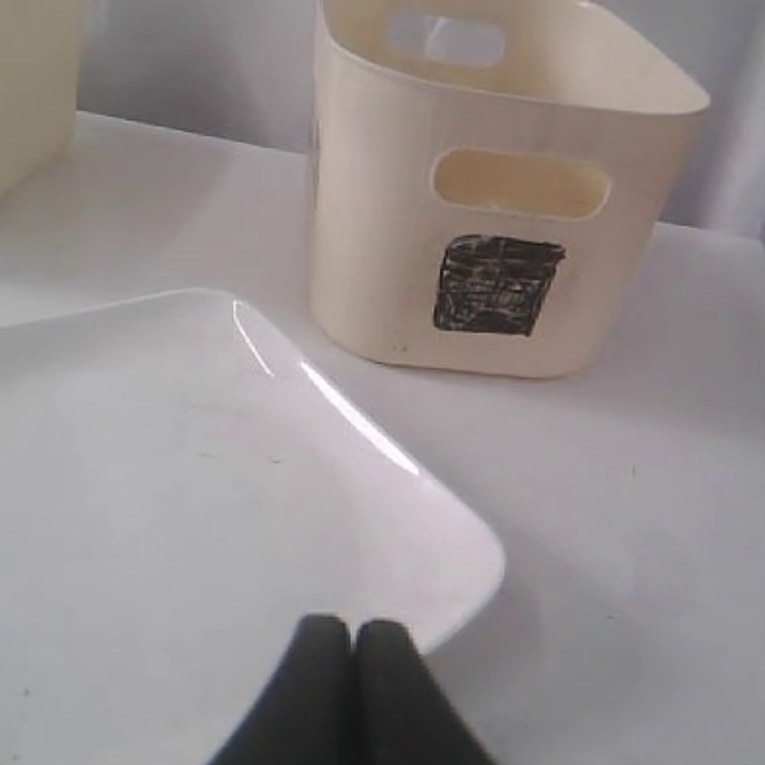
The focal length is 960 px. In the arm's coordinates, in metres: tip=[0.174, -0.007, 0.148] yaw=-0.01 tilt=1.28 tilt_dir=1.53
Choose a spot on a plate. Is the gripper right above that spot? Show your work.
Plate: pixel (28, 563)
Spot straight below the gripper: below the picture
Offset right in the picture ≈ -0.100 m
Offset up in the picture ≈ 0.174 m
Picture right, in the arm's axes = (cos(yaw), sin(yaw)) = (cos(-0.01), sin(-0.01)) = (1.000, -0.010)
Picture up, in the arm's axes = (-sin(yaw), cos(yaw)) = (0.010, 1.000)
Move = offset right * picture right + offset up * picture up = -0.100 * (1.000, -0.010) + 0.174 * (0.010, 1.000) = (-0.098, 0.175) m
Goal = tip + move = (0.174, -0.007) + (-0.098, 0.175) = (0.076, 0.168) m
Distance to move = sqrt((-0.098)^2 + 0.175^2) = 0.201 m
Lined up (within 0.02 m)? 0.201 >= 0.02, so no
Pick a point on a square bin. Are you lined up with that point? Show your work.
Square bin: pixel (388, 255)
Spot straight below the gripper: below the picture
Offset right in the picture ≈ 0.031 m
Offset up in the picture ≈ 0.326 m
Picture right, in the arm's axes = (cos(yaw), sin(yaw)) = (cos(-0.01), sin(-0.01)) = (1.000, -0.010)
Picture up, in the arm's axes = (-sin(yaw), cos(yaw)) = (0.010, 1.000)
Move = offset right * picture right + offset up * picture up = 0.031 * (1.000, -0.010) + 0.326 * (0.010, 1.000) = (0.034, 0.326) m
Goal = tip + move = (0.174, -0.007) + (0.034, 0.326) = (0.208, 0.319) m
Distance to move = sqrt(0.034^2 + 0.326^2) = 0.328 m
Lined up (within 0.02 m)? 0.328 >= 0.02, so no
